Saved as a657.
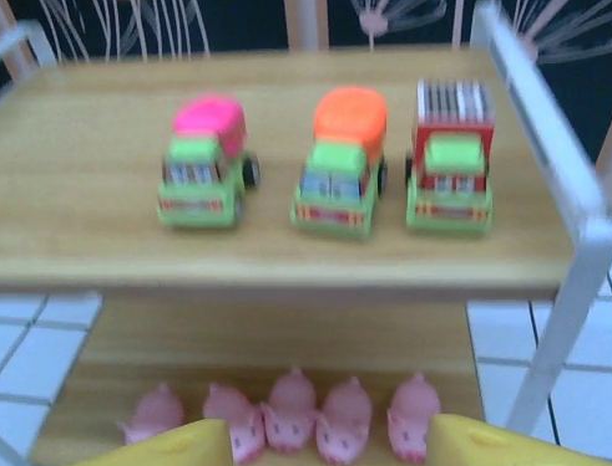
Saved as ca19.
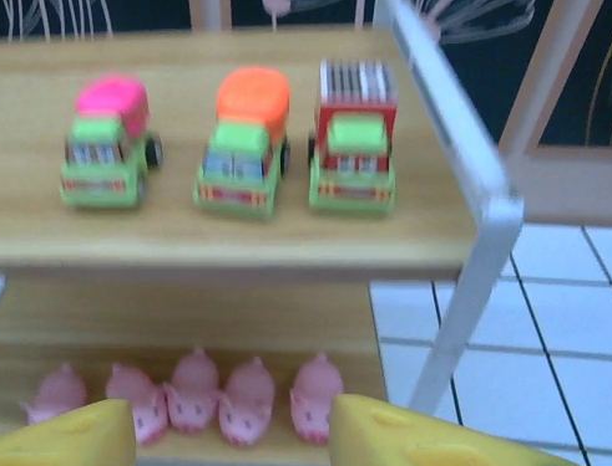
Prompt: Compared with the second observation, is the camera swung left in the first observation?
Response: yes

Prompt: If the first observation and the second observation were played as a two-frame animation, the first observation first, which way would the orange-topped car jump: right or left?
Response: left

